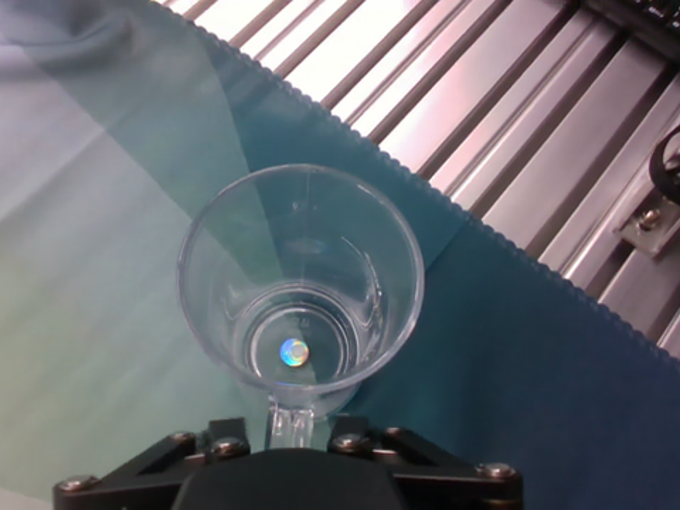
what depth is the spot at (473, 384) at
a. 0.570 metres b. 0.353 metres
b
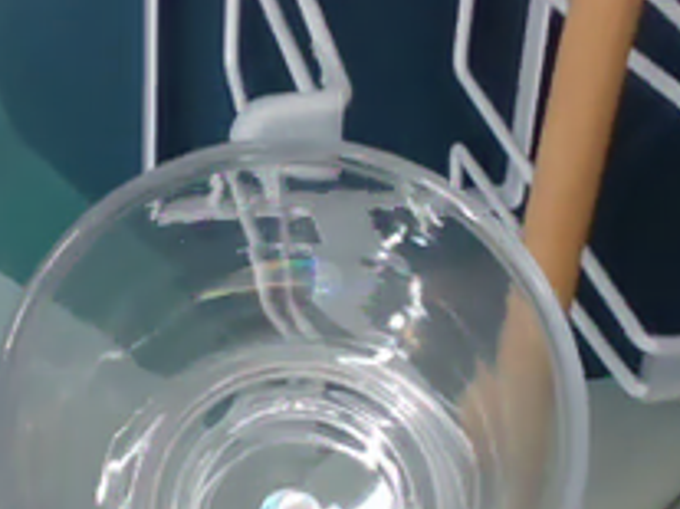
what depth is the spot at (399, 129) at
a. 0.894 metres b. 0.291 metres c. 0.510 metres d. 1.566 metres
c
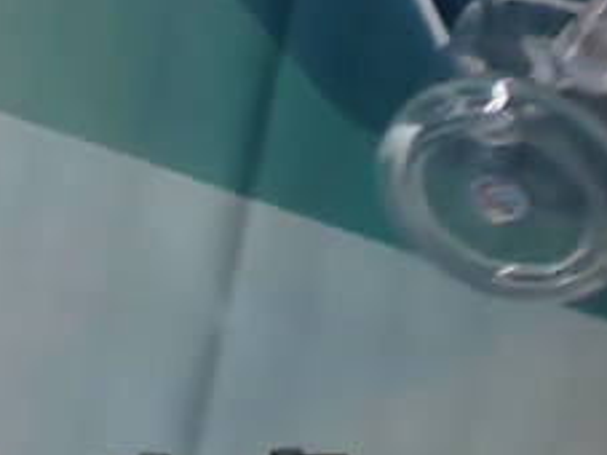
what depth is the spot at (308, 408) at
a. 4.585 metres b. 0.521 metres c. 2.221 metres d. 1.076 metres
b
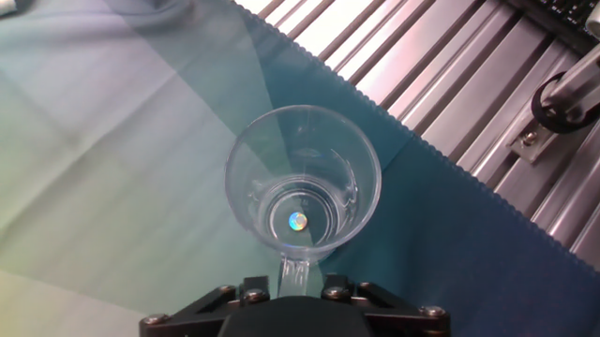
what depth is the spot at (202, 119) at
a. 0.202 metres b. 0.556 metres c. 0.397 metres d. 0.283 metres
c
